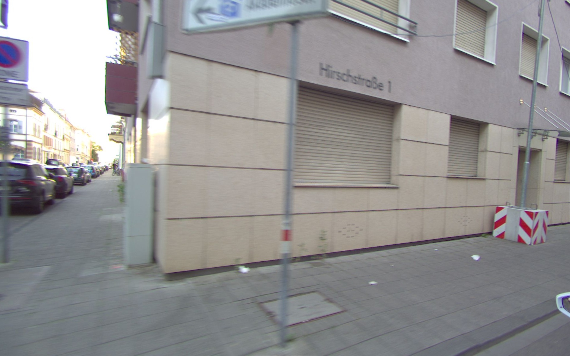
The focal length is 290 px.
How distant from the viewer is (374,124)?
574cm

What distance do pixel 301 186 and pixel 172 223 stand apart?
197cm

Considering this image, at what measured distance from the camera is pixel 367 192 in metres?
5.41

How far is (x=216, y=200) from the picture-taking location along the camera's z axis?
3969 millimetres

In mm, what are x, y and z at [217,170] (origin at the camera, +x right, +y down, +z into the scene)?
(-952, -128, 3973)

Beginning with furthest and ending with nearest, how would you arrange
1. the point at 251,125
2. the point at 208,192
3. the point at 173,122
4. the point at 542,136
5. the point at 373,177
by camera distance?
1. the point at 542,136
2. the point at 373,177
3. the point at 251,125
4. the point at 208,192
5. the point at 173,122

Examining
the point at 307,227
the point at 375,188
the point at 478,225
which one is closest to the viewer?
the point at 307,227

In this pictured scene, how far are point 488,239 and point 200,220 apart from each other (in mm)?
7095

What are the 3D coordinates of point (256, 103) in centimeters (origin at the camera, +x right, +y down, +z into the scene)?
(-45, -106, 419)

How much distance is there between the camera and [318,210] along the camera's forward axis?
4838 mm

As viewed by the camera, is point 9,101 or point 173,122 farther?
point 9,101

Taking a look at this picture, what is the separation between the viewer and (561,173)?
10.5 m

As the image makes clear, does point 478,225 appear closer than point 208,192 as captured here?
No

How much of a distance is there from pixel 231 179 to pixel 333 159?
2.03 metres

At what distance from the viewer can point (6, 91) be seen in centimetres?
423

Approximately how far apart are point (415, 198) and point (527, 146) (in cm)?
523

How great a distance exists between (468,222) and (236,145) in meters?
6.29

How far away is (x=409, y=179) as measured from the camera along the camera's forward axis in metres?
5.96

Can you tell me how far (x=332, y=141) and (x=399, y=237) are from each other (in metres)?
2.40

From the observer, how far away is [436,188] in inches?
255

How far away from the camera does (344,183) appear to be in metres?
5.40

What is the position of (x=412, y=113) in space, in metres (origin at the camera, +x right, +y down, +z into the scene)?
(2.55, -1.31, 5.95)
